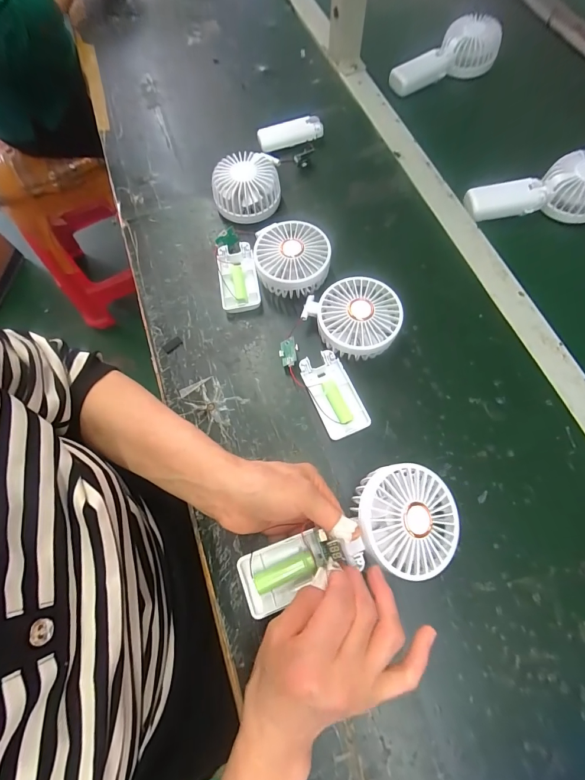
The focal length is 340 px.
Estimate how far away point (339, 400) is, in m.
0.355
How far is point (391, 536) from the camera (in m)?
0.251
